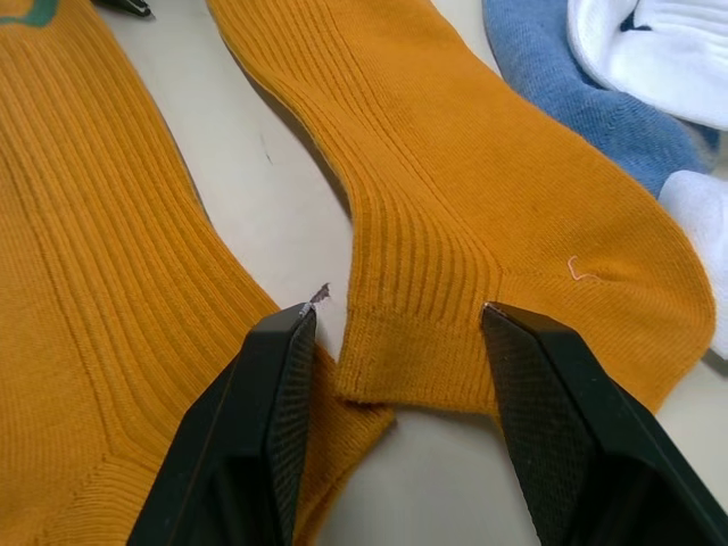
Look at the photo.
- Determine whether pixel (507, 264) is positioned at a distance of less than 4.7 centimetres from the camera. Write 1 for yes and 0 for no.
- 0
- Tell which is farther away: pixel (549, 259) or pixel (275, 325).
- pixel (549, 259)
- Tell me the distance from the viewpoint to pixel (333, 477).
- approximately 8.8 centimetres
